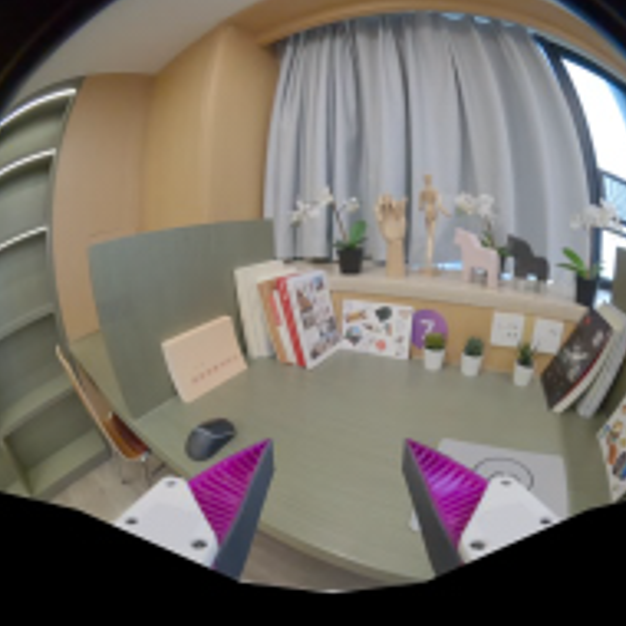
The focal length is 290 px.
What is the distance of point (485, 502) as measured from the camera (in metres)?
0.070

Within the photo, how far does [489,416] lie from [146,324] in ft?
2.464

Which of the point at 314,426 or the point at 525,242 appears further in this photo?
the point at 525,242

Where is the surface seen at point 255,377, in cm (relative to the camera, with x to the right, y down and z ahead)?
(-14.9, 16.2, 71.5)

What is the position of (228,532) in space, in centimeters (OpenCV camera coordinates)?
(-2.9, 7.0, 7.0)

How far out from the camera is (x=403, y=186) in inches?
38.55

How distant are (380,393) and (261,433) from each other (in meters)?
0.273

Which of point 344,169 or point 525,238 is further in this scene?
point 344,169

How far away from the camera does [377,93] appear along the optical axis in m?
0.896

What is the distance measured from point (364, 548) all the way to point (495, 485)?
0.292 m

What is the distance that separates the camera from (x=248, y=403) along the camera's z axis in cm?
60.5

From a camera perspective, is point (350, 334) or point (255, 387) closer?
point (255, 387)

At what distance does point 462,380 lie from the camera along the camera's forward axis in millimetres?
624

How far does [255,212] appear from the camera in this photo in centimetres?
124.0

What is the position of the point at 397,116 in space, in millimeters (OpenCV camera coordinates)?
(310, -781, 902)

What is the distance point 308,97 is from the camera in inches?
39.93

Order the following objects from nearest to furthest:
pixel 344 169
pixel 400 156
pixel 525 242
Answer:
1. pixel 525 242
2. pixel 400 156
3. pixel 344 169

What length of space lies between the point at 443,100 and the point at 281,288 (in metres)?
0.981

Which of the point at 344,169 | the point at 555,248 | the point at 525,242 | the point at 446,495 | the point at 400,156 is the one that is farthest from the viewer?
the point at 344,169

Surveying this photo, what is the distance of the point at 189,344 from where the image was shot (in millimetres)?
634

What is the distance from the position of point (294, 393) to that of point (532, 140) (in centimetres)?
119.8

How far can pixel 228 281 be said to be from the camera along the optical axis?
2.490 ft

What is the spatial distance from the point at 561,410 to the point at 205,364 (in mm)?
846
